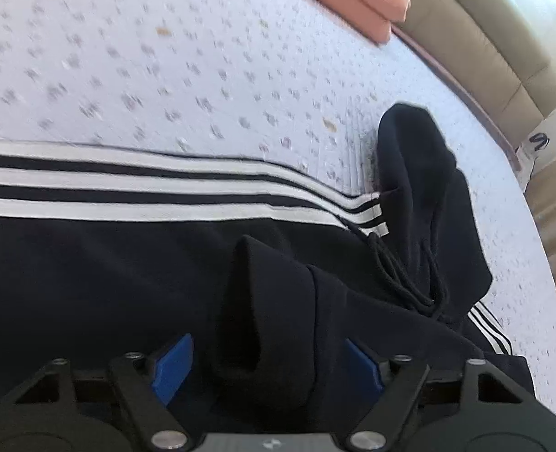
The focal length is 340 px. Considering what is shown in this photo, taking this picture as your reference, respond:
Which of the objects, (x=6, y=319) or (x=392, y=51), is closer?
(x=6, y=319)

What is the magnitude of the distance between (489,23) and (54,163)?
71.23 inches

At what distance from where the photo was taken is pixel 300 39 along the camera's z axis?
20.17 inches

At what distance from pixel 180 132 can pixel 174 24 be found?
0.597 feet

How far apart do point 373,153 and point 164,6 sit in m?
0.326

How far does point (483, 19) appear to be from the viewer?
118.0 centimetres

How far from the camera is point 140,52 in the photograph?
0.265 metres

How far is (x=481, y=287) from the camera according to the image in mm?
367

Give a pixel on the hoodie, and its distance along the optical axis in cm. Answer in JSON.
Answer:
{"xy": [66, 281], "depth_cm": 14.4}

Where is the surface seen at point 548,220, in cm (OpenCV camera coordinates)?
(171.5, -8.4, 166.1)

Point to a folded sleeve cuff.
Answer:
[266,318]

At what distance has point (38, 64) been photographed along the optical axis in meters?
0.192

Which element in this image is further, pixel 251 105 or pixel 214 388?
pixel 251 105

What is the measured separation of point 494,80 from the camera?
4.541 feet

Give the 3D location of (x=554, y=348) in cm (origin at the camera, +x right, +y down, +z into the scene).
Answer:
(78.1, 31.7, 66.9)

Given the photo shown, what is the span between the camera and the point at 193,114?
26.2cm

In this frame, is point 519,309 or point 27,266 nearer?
point 27,266

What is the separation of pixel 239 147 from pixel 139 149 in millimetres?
87

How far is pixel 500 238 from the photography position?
2.236 feet

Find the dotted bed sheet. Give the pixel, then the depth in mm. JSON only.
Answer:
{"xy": [134, 49], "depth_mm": 262}
